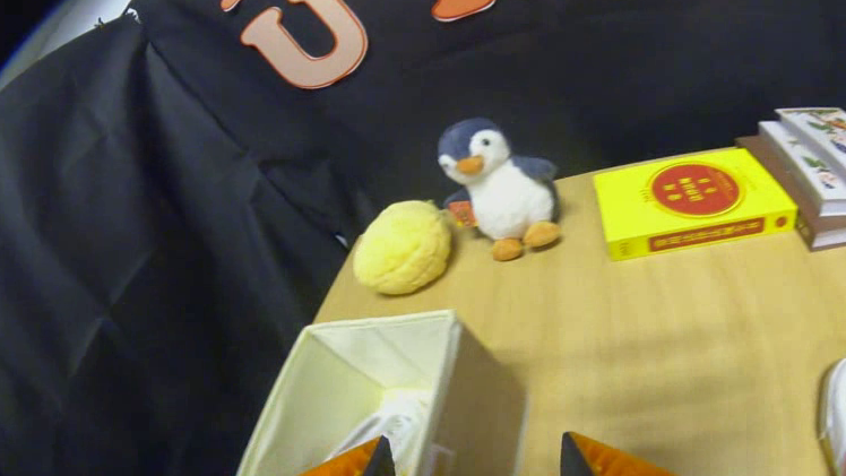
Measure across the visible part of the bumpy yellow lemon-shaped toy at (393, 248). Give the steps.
True span ≈ 14.4 cm
Endpoints: (356, 248), (450, 248)
Span in the image = 450 − 356 = 94 px
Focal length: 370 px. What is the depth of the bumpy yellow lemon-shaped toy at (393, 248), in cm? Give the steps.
Distance from the camera = focal length × true span ÷ span in the image = 370 × 14.4 ÷ 94 = 56.7 cm
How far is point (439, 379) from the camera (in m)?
0.235
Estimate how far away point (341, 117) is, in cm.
74.1
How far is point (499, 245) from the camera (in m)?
0.536
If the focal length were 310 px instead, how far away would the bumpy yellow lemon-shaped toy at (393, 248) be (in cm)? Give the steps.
Distance from the camera = focal length × true span ÷ span in the image = 310 × 14.4 ÷ 94 = 47.5 cm
